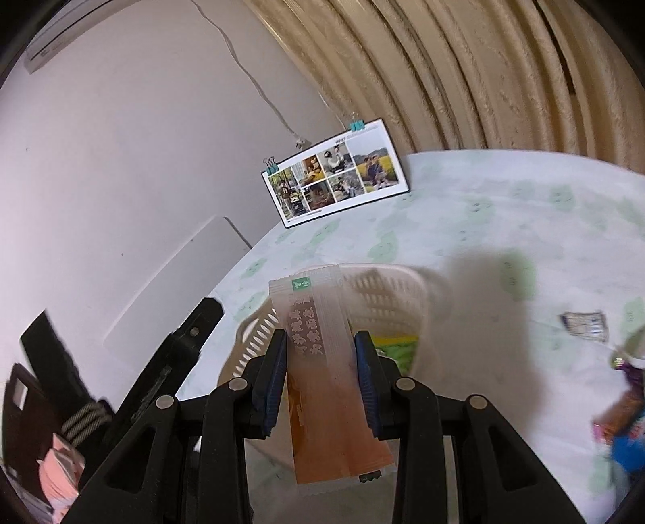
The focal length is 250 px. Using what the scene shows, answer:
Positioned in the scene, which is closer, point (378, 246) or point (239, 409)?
point (239, 409)

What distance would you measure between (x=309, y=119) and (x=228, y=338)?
105.1 cm

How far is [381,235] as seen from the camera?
0.36m

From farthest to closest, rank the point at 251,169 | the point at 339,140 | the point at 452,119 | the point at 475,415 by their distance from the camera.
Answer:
the point at 251,169 → the point at 452,119 → the point at 339,140 → the point at 475,415

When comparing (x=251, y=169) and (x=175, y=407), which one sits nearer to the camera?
(x=175, y=407)

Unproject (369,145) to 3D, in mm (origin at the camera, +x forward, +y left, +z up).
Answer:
(392, -87, 229)

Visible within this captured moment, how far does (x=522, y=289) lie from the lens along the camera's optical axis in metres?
0.18

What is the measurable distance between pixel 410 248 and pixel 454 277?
3.22 inches

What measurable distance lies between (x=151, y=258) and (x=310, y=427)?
957 mm

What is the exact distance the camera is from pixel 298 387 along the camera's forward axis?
0.345 feet

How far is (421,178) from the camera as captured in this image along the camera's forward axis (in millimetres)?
414

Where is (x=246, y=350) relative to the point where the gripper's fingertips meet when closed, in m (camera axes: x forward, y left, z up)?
(0.091, 0.072, -0.036)

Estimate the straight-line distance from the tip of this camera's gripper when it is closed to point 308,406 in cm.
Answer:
3.7

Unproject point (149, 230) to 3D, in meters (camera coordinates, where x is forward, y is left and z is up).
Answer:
(0.763, 0.646, 0.164)

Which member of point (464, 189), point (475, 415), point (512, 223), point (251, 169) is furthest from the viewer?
point (251, 169)

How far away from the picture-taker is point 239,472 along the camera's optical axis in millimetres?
43

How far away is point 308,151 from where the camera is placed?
447mm

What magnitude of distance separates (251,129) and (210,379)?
96.4cm

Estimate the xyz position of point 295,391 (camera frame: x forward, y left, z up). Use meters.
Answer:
(0.105, 0.012, -0.054)

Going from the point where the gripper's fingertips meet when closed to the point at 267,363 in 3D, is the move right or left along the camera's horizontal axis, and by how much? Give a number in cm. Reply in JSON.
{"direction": "left", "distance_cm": 2.2}

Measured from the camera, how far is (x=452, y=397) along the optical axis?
15.6cm

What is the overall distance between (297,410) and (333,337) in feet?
0.13

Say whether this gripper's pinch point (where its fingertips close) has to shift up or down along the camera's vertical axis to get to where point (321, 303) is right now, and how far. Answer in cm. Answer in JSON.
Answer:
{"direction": "up", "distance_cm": 2.1}

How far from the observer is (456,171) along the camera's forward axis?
363mm

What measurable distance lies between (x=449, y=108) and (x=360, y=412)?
914 millimetres

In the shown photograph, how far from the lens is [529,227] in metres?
0.21

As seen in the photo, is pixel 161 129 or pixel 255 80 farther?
pixel 255 80
